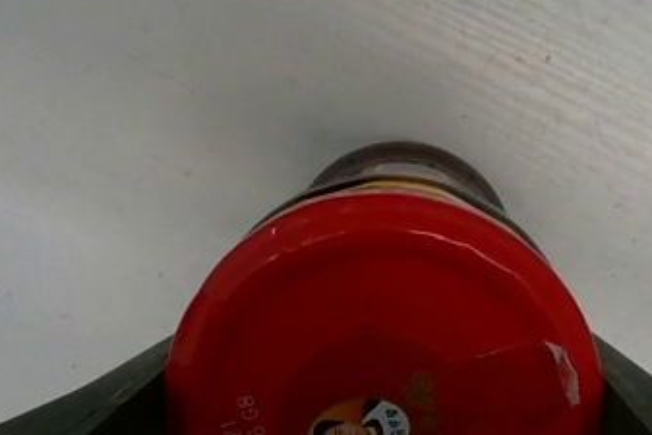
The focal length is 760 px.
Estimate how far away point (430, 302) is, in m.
0.11
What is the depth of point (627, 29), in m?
0.23
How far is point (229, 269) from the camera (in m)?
0.11
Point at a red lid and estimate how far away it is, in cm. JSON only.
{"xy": [385, 376], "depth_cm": 11.4}
